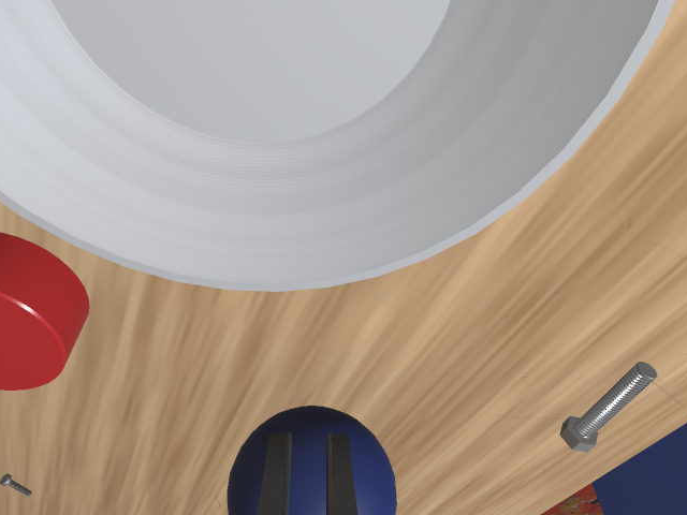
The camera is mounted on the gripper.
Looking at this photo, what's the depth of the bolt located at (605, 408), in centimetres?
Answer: 21.8
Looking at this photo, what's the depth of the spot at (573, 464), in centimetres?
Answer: 26.4
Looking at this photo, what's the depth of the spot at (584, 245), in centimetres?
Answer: 17.3
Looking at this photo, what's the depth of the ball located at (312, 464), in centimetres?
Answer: 18.7
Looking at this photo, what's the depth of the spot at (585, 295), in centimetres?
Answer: 18.8
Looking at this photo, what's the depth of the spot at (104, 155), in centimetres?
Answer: 13.5
